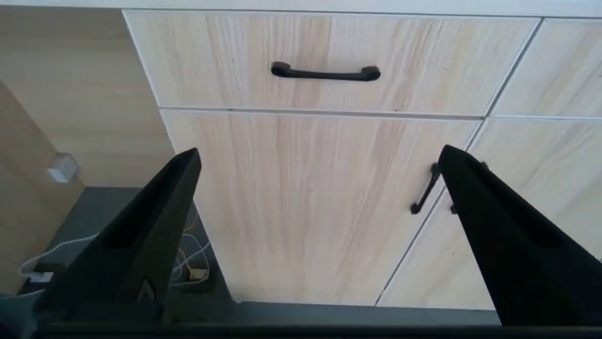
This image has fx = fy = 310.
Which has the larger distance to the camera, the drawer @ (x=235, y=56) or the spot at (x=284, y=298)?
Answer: The spot at (x=284, y=298).
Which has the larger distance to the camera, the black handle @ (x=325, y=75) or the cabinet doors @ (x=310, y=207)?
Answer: The cabinet doors.
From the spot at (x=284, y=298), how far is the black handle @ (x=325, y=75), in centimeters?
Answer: Roughly 87.7 cm.
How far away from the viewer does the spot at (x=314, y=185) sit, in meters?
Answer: Roughly 0.565 m.
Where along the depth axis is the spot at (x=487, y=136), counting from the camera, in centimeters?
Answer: Roughly 48.3 cm.
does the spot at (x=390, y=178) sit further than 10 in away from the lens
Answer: Yes.
